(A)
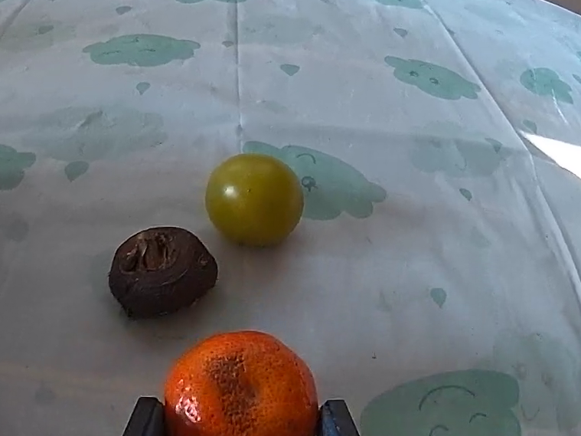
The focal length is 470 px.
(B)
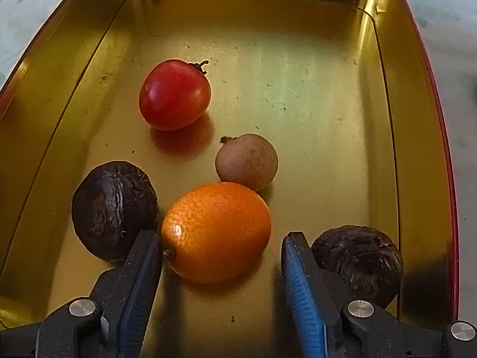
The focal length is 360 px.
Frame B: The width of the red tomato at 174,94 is 33 millimeters.
